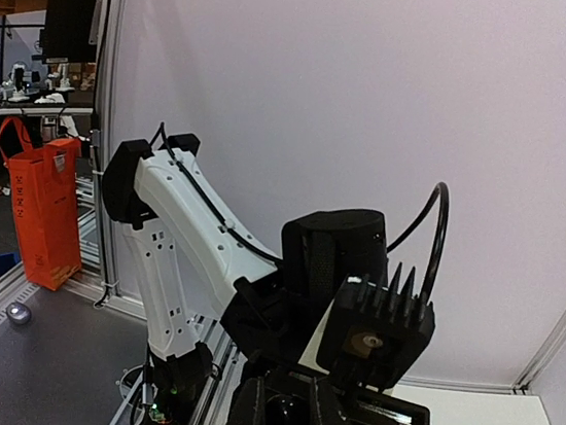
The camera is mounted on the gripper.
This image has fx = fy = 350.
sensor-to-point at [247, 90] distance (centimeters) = 52.8
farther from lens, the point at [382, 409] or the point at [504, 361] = point at [504, 361]
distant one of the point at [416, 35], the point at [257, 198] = point at [257, 198]
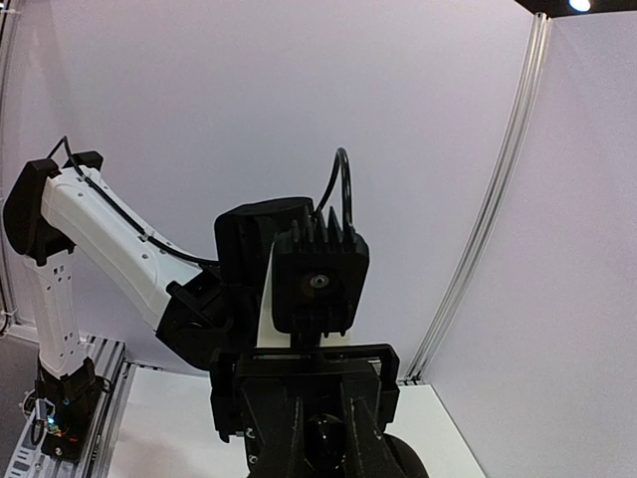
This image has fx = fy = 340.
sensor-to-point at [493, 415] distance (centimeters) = 56.9
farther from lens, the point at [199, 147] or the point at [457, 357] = point at [457, 357]
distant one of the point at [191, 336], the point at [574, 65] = point at [574, 65]
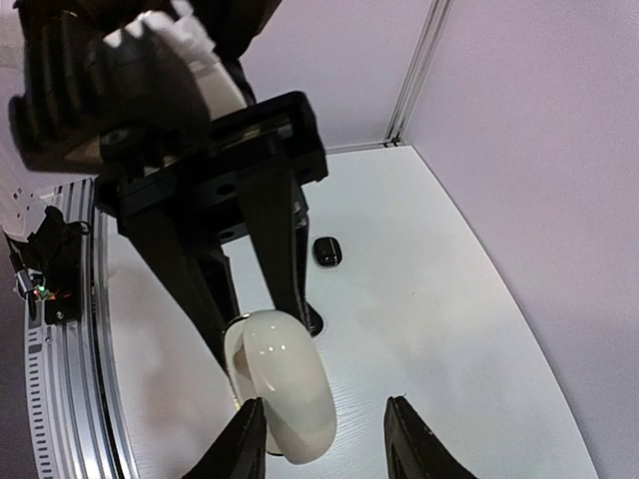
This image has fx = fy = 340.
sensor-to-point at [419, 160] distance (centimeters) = 77.6
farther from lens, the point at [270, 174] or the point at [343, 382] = point at [343, 382]
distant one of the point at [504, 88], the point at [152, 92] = point at [504, 88]
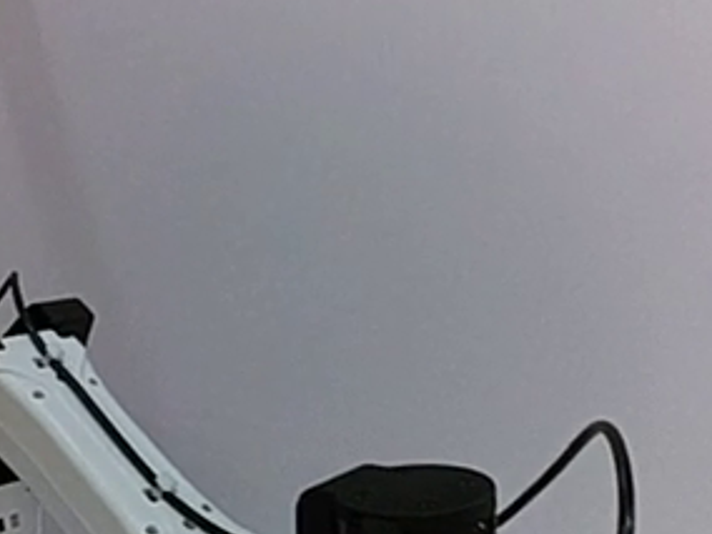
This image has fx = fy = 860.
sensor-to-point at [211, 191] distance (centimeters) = 62.3
